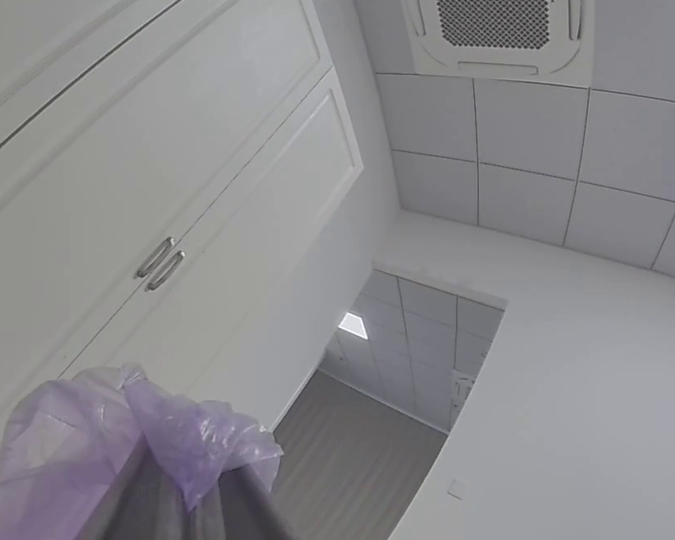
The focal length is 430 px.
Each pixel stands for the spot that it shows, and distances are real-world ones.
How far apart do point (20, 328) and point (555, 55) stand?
2.259 metres

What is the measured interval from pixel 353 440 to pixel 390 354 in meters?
2.321

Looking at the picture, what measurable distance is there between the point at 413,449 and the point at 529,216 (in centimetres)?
523.1

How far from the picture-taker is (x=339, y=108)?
3.995 feet

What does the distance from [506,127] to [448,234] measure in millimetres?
999

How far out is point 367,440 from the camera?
720.4cm

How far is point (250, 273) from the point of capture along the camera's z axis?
1087mm

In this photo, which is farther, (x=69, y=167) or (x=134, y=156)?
(x=134, y=156)

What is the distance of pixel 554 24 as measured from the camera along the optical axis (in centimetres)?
168.9

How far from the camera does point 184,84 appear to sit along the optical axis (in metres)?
0.731

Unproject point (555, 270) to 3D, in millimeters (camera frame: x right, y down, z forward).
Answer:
(1431, 25, 2821)

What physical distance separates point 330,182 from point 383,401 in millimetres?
6772

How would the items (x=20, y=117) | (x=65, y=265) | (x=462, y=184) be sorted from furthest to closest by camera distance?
(x=462, y=184), (x=65, y=265), (x=20, y=117)

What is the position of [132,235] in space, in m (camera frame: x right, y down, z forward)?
(-0.380, -0.061, 0.737)

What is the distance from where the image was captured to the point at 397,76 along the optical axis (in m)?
2.425

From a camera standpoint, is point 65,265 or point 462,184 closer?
point 65,265

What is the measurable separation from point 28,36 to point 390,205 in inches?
115.00

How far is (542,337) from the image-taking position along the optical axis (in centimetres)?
260.1

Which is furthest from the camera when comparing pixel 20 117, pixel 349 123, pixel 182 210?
pixel 349 123

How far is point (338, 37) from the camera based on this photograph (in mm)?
2085

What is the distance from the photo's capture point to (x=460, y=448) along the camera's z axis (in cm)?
237.2

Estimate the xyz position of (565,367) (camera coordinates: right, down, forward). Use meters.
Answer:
(1.326, 0.565, 2.462)

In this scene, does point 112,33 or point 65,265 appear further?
point 65,265
